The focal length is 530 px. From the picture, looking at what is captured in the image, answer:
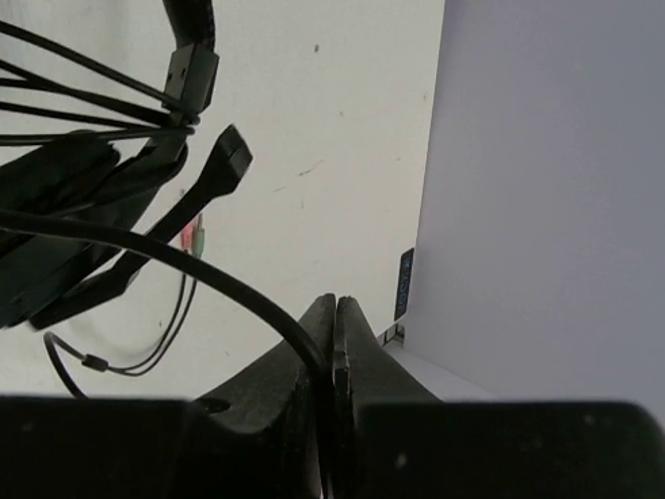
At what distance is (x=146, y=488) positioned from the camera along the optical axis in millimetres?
31

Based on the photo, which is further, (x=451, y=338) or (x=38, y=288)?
(x=451, y=338)

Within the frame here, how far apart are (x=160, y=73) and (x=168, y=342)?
0.212 metres

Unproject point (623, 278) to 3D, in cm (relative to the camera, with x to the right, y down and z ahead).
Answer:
(32.7, 3.3, 57.6)

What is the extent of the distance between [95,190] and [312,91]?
1.058 ft

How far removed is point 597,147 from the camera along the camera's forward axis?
0.548 m

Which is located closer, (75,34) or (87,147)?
(87,147)

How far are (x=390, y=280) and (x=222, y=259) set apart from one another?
1.014 ft

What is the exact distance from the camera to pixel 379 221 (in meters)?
0.641

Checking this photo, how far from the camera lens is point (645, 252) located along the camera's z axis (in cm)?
55.2

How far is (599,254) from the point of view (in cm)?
58.5

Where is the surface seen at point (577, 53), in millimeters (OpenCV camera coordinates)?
(253, -202, 531)

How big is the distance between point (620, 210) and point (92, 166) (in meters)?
0.540

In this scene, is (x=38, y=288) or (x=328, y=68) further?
(x=328, y=68)

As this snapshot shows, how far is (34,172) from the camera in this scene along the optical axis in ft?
0.563

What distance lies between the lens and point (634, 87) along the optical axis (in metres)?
0.507

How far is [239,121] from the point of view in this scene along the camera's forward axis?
42.4 centimetres
